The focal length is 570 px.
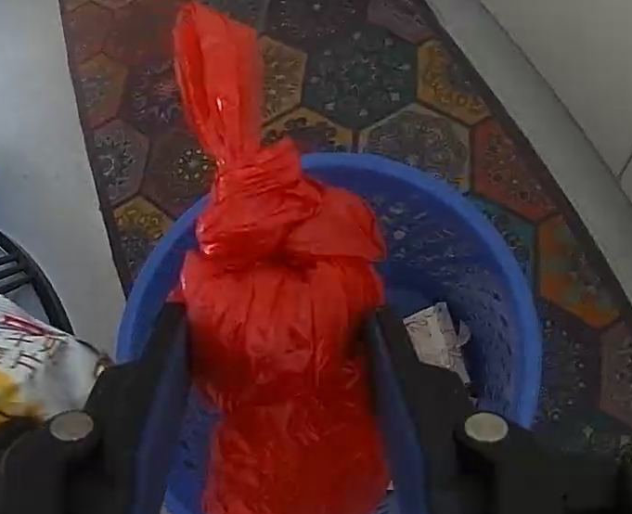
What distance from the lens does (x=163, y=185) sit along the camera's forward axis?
2.206 ft

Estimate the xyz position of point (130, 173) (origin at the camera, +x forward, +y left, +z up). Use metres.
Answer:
(0.691, 0.234, 0.103)

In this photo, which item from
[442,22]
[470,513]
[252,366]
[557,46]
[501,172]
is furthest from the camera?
[442,22]

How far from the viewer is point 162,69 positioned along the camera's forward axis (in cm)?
72.5

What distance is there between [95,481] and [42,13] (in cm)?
98.4

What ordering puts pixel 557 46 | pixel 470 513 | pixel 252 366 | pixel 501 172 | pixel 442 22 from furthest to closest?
pixel 442 22
pixel 501 172
pixel 557 46
pixel 252 366
pixel 470 513

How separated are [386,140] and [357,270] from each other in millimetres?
521

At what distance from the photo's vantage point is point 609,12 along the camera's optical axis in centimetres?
32.5

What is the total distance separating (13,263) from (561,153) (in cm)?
68.4

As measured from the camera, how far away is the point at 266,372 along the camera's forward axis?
0.104m

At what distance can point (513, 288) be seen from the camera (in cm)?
29.1

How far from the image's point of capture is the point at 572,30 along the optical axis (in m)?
0.386

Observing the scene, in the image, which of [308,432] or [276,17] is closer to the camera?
[308,432]

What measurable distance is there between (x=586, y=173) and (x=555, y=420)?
0.831 ft

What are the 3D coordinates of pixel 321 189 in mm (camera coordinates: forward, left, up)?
(124, -1, 15)

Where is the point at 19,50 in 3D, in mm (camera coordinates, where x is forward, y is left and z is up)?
(820, 496, 333)

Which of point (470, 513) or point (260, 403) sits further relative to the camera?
point (260, 403)

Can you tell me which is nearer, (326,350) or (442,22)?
(326,350)

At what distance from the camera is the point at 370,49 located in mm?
653

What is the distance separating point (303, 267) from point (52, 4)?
3.106ft

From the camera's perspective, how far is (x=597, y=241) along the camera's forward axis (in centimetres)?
53.3

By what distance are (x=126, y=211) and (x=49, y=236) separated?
0.125 meters

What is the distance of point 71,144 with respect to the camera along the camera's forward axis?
732 millimetres
